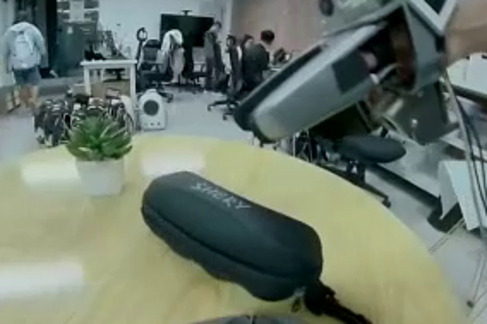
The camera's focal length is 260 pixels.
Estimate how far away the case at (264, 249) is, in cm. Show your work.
Real span ~ 5.6 cm
Opposite edges: (247, 290), (281, 213)
Apparent span = sqrt((281 - 247)**2 + (290 - 213)**2) = 84 px
Depth = focal length * real span / apparent span = 260 * 5.6 / 84 = 17.3 cm
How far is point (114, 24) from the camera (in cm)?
420.7
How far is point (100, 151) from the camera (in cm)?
24.1
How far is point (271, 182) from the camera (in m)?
0.35
